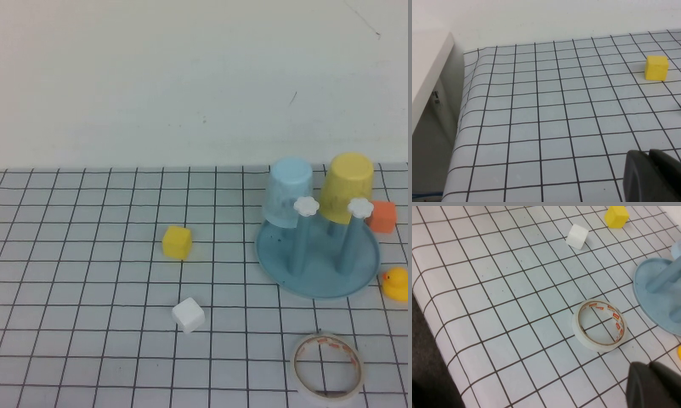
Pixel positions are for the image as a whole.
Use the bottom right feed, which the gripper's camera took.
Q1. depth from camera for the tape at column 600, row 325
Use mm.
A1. ~445 mm.

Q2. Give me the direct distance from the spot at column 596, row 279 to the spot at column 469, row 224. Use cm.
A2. ~26.2 cm.

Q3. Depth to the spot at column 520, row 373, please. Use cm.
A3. ~36.8 cm.

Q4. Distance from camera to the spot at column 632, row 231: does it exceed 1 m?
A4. No.

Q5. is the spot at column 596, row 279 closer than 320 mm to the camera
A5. No.

